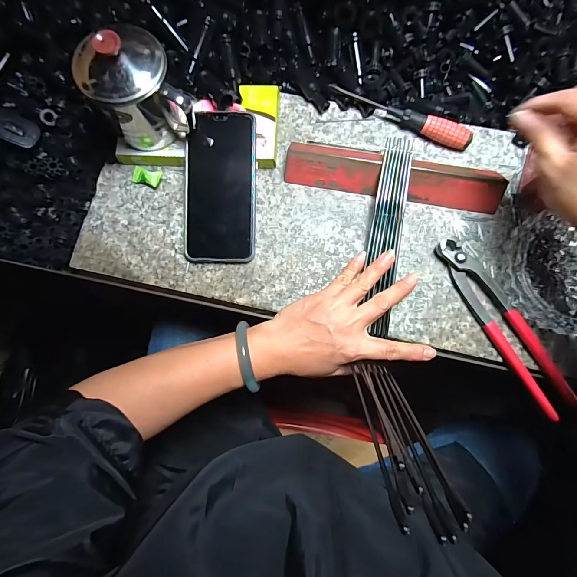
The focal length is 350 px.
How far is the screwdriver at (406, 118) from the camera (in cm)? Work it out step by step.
Opposite edges: (328, 86), (470, 142)
Actual size across the line of sight ≈ 17.3 cm
Size in pixels = √((470 - 328)² + (142 - 86)²) = 153 px
Distance = focal length · actual size / size in pixels = 350 · 17.3 / 153 = 39.6 cm
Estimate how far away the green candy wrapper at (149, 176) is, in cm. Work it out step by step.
Opposite edges: (132, 173), (161, 180)
Actual size across the line of sight ≈ 3.3 cm
Size in pixels = √((161 - 132)² + (180 - 173)²) = 30 px
Distance = focal length · actual size / size in pixels = 350 · 3.3 / 30 = 38.5 cm
